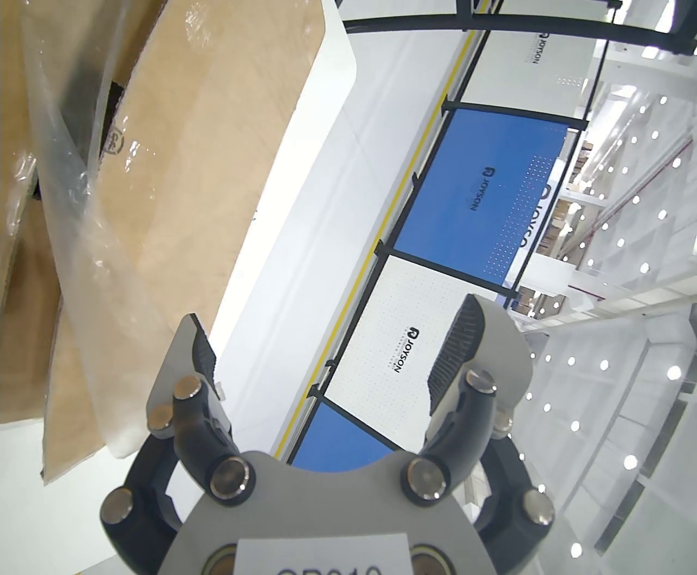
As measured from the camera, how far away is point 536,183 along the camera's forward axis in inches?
77.07

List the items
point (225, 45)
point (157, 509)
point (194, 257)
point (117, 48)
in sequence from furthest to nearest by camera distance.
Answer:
point (194, 257), point (225, 45), point (117, 48), point (157, 509)

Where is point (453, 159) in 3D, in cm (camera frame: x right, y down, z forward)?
(104.7, -115.1, 225.9)

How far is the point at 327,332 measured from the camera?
220.1cm

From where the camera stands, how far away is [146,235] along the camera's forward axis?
0.134m

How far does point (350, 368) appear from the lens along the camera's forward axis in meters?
2.320

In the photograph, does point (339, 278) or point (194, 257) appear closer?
point (194, 257)

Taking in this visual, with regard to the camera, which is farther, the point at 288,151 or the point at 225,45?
the point at 288,151

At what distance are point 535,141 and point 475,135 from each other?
1.541ft

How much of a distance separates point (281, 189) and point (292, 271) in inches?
44.17

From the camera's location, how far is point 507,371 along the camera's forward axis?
0.255ft

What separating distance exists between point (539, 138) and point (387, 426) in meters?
2.641

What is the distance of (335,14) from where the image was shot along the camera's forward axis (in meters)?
0.370

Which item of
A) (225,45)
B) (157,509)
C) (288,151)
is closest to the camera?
(157,509)

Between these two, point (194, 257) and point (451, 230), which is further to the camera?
point (451, 230)

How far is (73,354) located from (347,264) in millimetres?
1922

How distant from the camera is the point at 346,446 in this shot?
220.9cm

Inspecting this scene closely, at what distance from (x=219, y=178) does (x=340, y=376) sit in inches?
92.65

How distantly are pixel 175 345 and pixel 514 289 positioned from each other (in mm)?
2295

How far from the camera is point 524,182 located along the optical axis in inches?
78.49

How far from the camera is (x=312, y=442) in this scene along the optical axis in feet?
7.651

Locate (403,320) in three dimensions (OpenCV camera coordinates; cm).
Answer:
(55.4, 27.9, 220.1)

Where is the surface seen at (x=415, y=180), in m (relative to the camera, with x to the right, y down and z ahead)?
(0.731, -0.994, 2.379)
